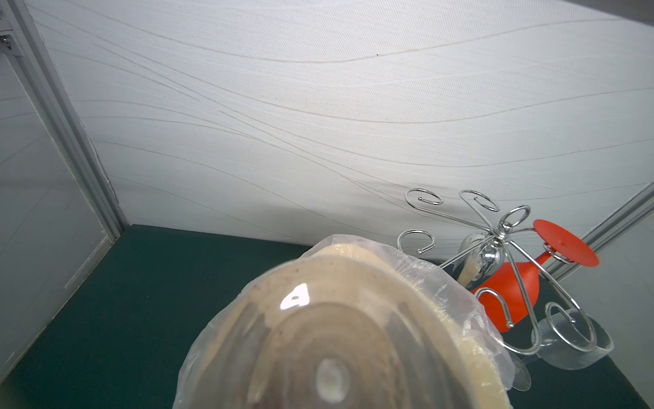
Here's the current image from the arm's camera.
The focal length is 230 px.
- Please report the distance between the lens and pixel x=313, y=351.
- Around 7.2 cm.
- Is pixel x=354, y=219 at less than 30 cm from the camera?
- No.
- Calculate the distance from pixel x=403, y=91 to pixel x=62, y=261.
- Around 69.0 cm.
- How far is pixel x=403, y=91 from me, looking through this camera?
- Around 38.3 cm.
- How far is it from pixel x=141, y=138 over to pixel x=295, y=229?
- Around 35.7 cm.
